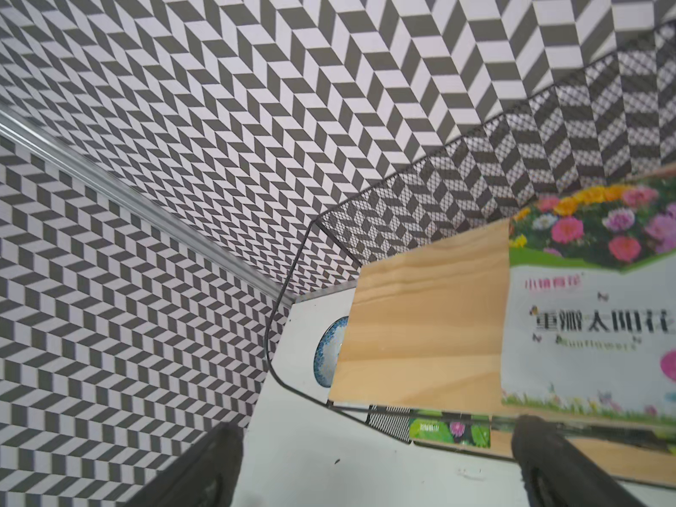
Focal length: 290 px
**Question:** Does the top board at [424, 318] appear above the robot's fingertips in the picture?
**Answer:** yes

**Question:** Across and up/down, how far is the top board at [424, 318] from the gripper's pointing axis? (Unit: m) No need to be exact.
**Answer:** 0.06 to the right; 0.06 down

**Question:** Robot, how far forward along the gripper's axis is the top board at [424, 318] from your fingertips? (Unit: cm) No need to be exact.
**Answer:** 13

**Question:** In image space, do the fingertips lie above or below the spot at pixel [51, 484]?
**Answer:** above

